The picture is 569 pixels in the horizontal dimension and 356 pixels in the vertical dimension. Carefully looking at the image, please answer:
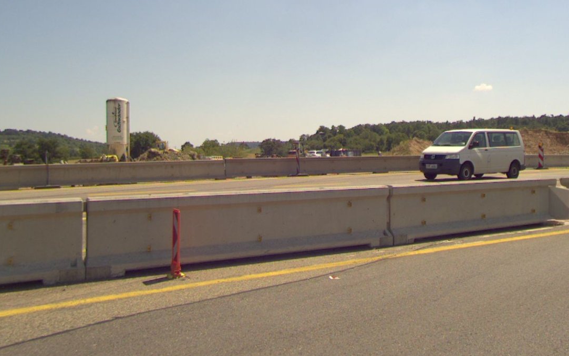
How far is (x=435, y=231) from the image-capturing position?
7.91 metres

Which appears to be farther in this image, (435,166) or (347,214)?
(435,166)

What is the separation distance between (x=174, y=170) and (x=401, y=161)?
37.6 ft

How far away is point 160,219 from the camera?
576cm

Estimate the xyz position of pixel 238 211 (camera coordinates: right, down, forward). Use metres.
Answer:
(-0.55, 0.38, 6.28)

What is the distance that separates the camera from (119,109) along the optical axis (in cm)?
5970

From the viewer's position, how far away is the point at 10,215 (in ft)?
16.7

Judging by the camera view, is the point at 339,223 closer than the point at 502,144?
Yes

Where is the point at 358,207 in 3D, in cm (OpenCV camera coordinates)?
(102, 39, 714)

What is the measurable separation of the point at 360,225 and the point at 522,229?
2.85 m

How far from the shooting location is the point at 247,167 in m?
21.9

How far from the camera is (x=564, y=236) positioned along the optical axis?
760 centimetres

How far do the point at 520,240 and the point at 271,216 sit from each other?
3501mm

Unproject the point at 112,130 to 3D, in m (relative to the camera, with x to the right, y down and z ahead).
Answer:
(-19.85, -5.30, 59.42)

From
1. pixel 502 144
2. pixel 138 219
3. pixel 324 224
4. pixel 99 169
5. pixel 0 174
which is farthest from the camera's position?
pixel 502 144

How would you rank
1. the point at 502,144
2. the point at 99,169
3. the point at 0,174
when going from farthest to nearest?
the point at 502,144, the point at 99,169, the point at 0,174

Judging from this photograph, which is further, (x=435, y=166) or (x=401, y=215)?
(x=435, y=166)

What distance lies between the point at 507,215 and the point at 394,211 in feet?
7.99

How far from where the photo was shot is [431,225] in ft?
25.3

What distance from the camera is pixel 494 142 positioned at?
20.4m

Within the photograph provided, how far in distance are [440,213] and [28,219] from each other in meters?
5.65

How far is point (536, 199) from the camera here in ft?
30.2

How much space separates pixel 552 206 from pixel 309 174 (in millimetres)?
10803
